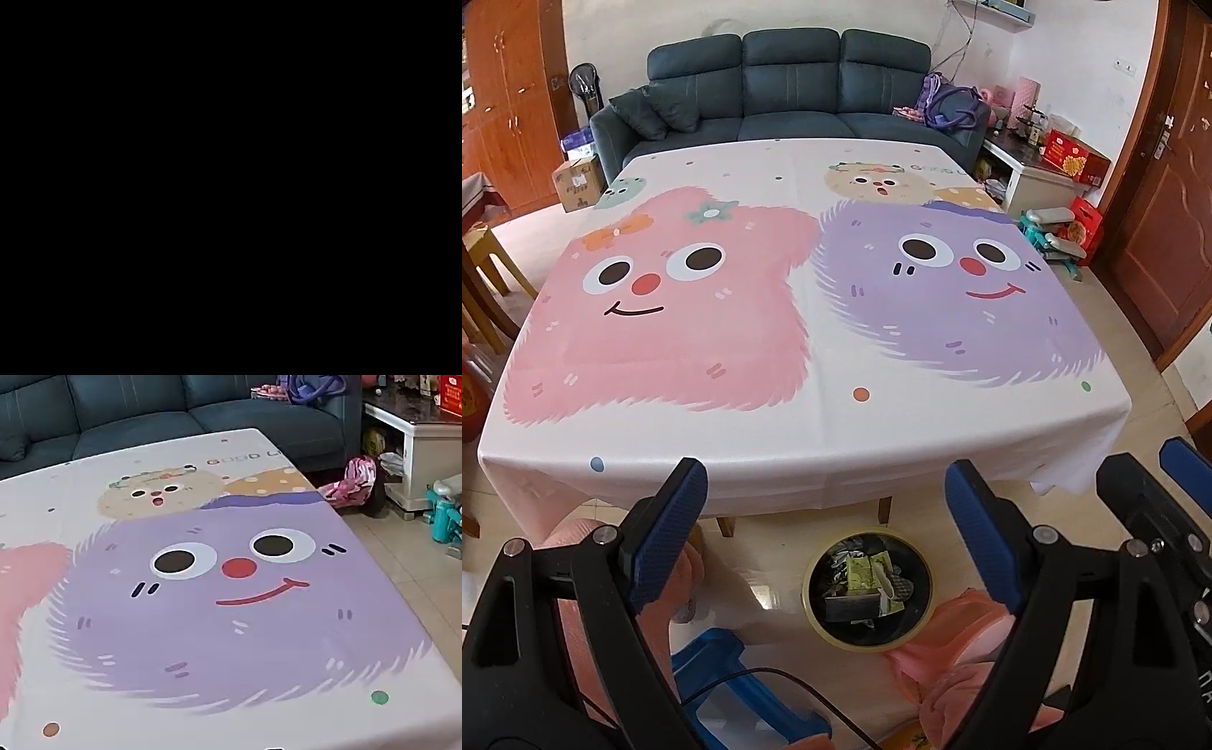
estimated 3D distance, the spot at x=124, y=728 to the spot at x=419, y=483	1.85 m
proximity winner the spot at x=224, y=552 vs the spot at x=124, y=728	the spot at x=124, y=728
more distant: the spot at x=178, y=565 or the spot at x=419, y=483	the spot at x=419, y=483
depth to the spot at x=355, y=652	0.32 m
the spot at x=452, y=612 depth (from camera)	1.38 m
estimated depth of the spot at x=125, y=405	2.16 m
